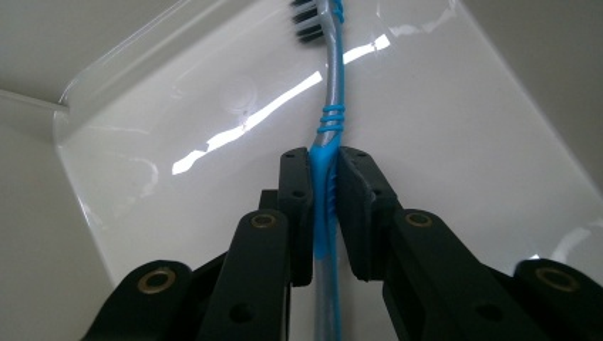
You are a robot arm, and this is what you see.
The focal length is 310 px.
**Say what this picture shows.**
A black two-fingered gripper holds a blue and grey toothbrush with dark bristles over a shiny white tray-like surface.

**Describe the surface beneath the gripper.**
A glossy white surface with raised edges

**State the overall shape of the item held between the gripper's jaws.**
Long and thin

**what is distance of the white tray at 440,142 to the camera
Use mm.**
Looks like 109 mm.

